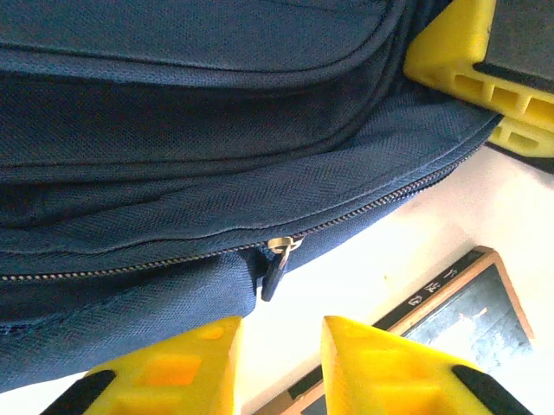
By how much, and which way, is the bag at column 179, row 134 off to the side of the gripper? Give it in centimetres. Use signs: + is right.
-3.3

how far in front of the tool tip is the bag, along the approach
Give it in centimetres.
3.7

On the wrist camera, does the arm need to shift up or down to be pointed dead at the bag?
up

